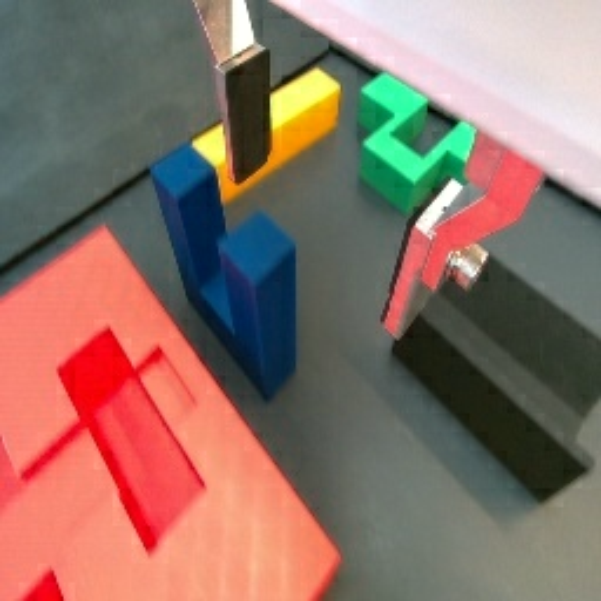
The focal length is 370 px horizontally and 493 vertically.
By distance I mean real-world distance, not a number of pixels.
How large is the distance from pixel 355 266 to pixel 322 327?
0.187 ft

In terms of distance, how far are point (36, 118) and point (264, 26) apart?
0.845 ft

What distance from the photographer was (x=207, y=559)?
0.553 ft

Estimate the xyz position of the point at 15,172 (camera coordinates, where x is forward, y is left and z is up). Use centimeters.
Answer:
(31.6, 24.2, 8.5)

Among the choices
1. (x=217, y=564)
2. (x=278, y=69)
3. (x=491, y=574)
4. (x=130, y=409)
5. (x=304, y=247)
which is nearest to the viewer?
(x=217, y=564)

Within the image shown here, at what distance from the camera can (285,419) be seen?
257mm

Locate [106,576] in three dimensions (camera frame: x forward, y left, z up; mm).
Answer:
(166, 85, -93)

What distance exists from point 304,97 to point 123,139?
184 millimetres

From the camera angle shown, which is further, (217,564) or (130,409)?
(130,409)

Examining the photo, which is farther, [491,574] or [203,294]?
[203,294]

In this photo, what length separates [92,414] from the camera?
24.9 centimetres

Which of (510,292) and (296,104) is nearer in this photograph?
(510,292)

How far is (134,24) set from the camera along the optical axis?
363mm

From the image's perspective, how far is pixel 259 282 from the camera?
187mm

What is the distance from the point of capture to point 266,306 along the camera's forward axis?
0.201 m

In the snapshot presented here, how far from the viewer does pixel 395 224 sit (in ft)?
1.131

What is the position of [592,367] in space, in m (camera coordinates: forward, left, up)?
(0.243, -0.200, -0.032)

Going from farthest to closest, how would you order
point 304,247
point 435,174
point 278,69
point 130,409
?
point 278,69 → point 435,174 → point 304,247 → point 130,409

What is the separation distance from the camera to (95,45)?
13.60 inches

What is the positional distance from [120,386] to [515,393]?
0.837 ft

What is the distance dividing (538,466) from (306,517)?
144 mm

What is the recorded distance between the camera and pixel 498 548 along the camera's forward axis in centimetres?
21.8

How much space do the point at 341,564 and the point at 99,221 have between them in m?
0.307
